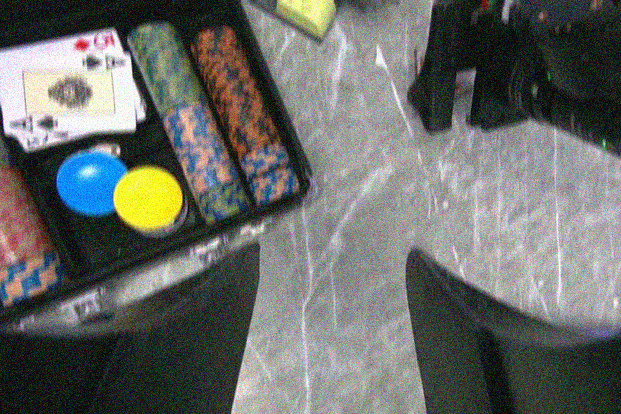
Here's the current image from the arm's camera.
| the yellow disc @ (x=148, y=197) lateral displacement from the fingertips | Left: 6.0 inches |
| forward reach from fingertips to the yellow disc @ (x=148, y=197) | 4.3 inches |
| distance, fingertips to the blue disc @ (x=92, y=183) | 9.3 inches |
